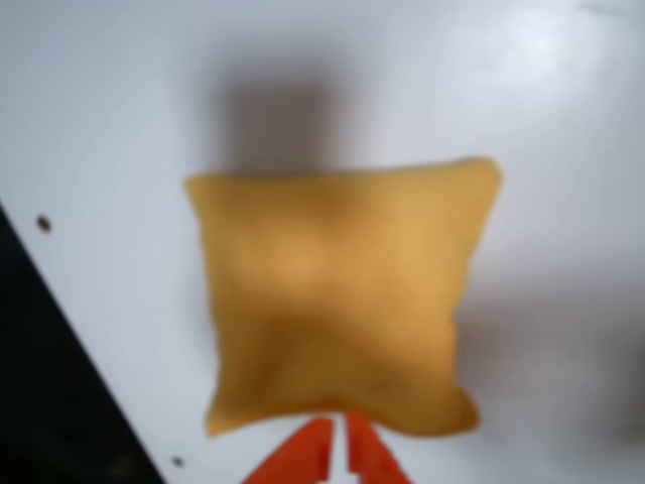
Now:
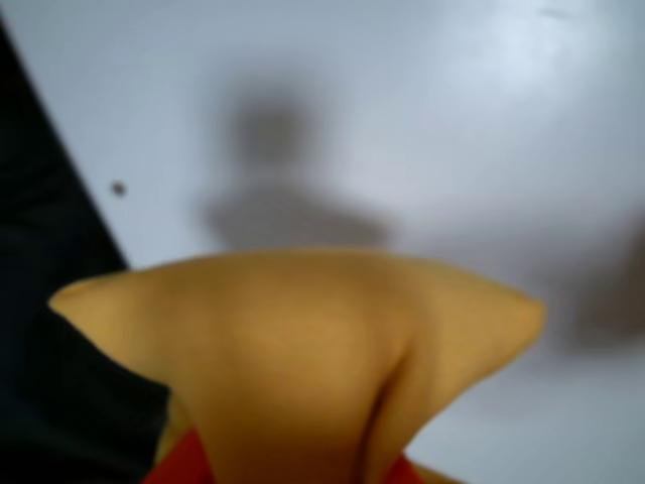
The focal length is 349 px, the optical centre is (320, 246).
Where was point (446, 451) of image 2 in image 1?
out of view
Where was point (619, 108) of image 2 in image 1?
out of view
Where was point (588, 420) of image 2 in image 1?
out of view
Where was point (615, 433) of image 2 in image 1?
out of view
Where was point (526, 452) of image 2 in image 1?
out of view
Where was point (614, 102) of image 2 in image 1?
out of view
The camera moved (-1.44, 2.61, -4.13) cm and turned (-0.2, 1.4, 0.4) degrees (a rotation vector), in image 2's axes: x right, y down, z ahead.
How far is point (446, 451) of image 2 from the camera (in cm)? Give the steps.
In image 1: out of view, so can't triangulate
Depth ≈ 25.4 cm
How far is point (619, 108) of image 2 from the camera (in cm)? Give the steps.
In image 1: out of view, so can't triangulate
Depth ≈ 14.6 cm
